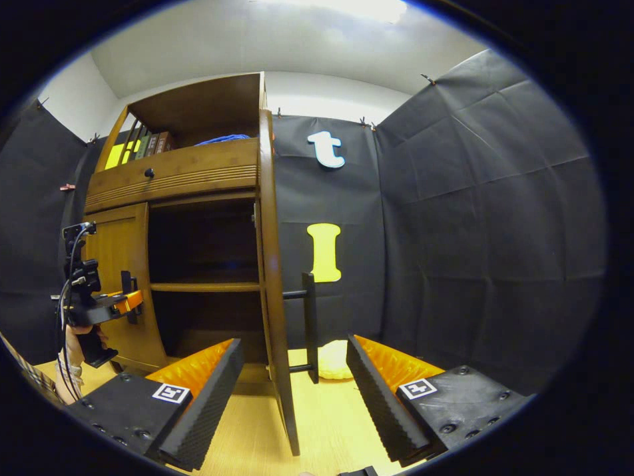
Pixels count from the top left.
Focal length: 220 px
Prompt: Hey, which is nearer the camera, the point at (387,201) or the point at (140,271)?
Response: point at (140,271)

